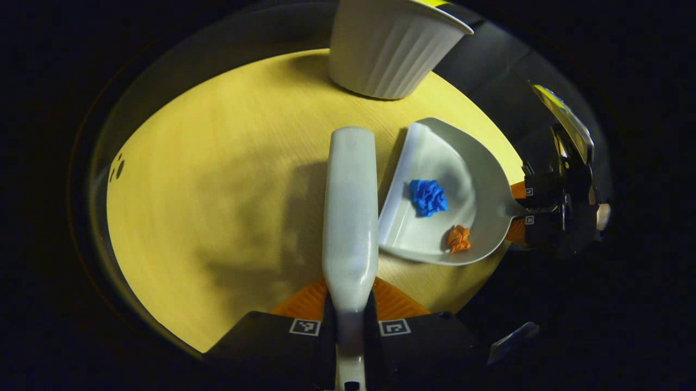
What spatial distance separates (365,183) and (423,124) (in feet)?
0.666

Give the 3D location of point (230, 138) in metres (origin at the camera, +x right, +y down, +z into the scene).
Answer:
(-0.172, -0.101, 0.198)

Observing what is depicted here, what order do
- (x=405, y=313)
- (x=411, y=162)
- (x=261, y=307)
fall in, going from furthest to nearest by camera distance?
(x=411, y=162)
(x=261, y=307)
(x=405, y=313)

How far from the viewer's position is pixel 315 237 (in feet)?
0.616

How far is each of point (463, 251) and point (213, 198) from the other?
13.15 inches

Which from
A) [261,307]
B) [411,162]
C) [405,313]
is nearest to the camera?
[405,313]

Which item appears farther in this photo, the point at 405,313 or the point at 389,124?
the point at 389,124

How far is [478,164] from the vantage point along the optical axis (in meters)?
0.224

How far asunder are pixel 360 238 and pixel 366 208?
0.077 ft

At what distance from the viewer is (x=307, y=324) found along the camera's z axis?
0.067 metres

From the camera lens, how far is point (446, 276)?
195 mm

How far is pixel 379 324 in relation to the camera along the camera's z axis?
0.227 ft

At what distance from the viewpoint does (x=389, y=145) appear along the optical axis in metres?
0.239

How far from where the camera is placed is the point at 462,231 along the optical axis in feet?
0.635

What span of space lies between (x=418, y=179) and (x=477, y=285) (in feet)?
0.765

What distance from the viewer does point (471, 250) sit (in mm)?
176

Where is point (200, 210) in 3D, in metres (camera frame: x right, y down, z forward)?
(-0.192, 0.017, 0.166)

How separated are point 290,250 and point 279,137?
6.59 inches

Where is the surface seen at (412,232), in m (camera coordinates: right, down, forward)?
(0.080, 0.046, 0.200)

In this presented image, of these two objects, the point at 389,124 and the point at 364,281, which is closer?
the point at 364,281

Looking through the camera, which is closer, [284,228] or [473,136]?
[284,228]

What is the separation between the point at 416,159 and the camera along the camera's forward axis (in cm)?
22.6
